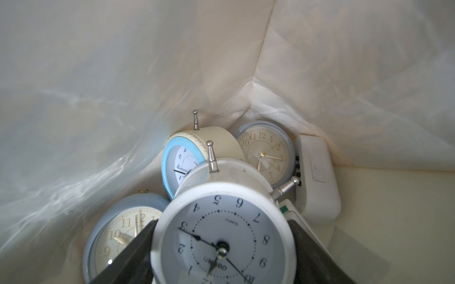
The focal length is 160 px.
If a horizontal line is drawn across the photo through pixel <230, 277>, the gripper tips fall above it.
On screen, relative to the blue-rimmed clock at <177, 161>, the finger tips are lower.
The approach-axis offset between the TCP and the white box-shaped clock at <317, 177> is 0.070 meters.
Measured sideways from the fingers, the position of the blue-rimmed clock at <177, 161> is 0.048 meters left.
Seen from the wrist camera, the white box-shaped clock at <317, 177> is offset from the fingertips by 0.097 meters right.
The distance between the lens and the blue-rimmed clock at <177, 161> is 0.165 meters.
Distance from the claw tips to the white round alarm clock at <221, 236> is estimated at 0.014 meters.
